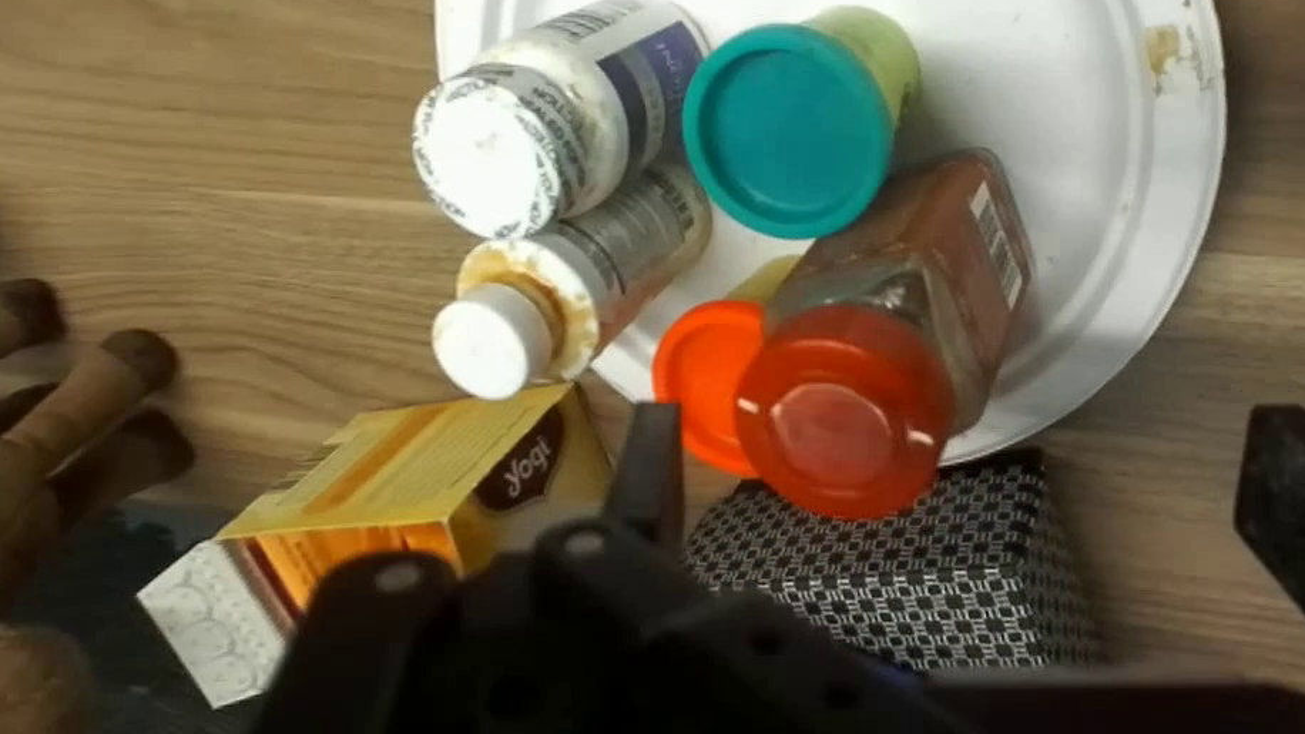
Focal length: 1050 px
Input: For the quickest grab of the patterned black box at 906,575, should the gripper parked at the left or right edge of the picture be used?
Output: right
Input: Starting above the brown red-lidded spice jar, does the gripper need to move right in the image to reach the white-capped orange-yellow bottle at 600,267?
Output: no
